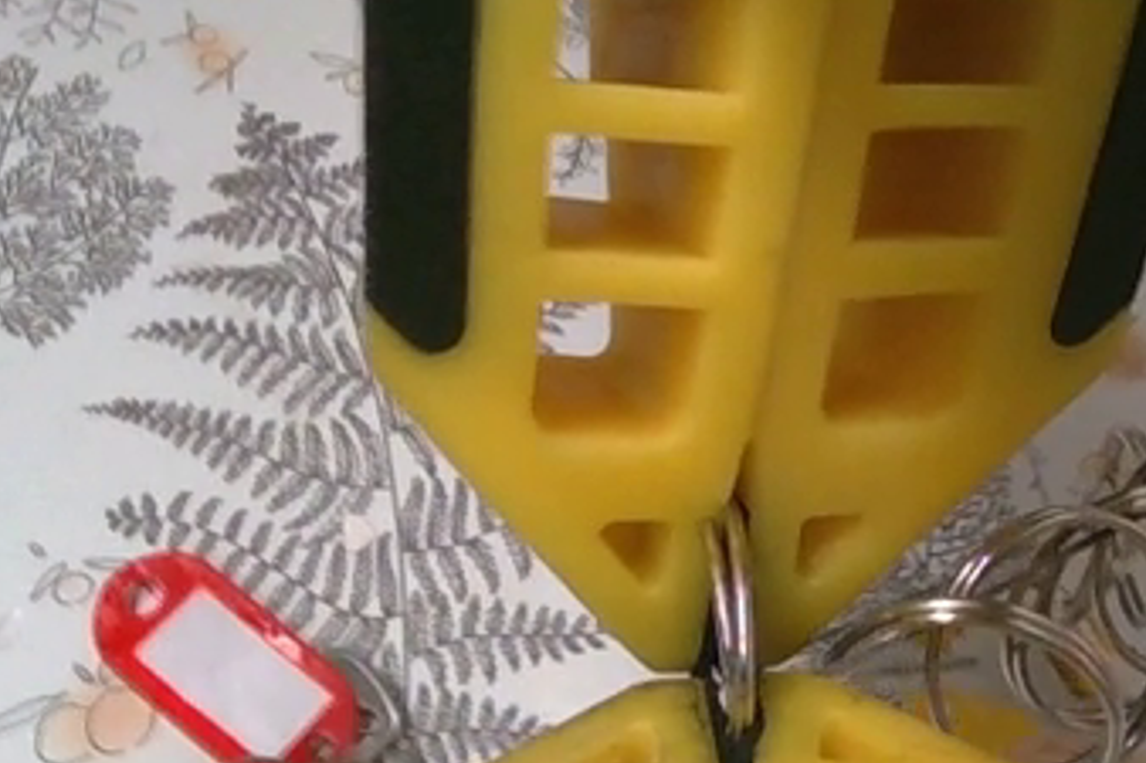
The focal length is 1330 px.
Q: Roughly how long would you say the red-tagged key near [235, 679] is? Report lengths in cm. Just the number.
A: 4.7
